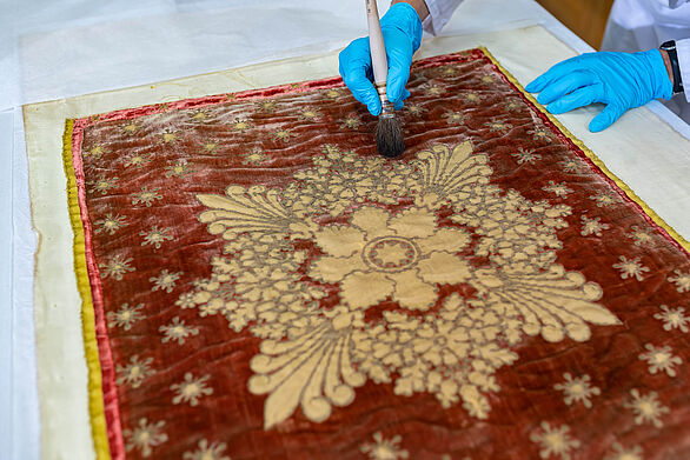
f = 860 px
Q1. What's the brush bristles's width? I need it in centimeters. Just the number.
A1. 3.1

Q2. What size is the brush bristles along its longest edge? I need it in centimeters. Just the number.
A2. 4.8

Q3. What width must the gripper clear to close on the blue latex glove @ (604,84)? I need it in centimeters. Just the number.
A3. 9.4

Q4. I'd like the distance from the camera to the blue latex glove @ (604,84). I need it in centimeters. Just the number.
A4. 107.7

Q5. How far away from the viewer does the brush bristles sit? I need it in centimeters. Just the number.
A5. 99.9

Q6. So how far is the brush bristles @ (389,137) from the blue latex glove @ (604,84)? I need it in centimeters. Just the number.
A6. 29.6

